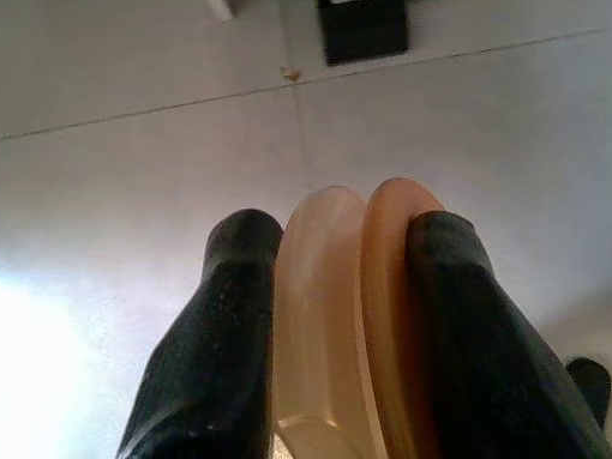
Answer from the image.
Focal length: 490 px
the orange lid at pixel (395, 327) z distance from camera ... 75 millimeters.
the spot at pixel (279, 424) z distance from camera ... 77 millimeters.
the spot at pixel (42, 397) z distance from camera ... 725 millimeters.
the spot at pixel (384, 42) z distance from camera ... 653 millimeters.
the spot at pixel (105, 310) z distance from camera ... 706 millimeters.
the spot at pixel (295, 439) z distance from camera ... 76 millimeters.
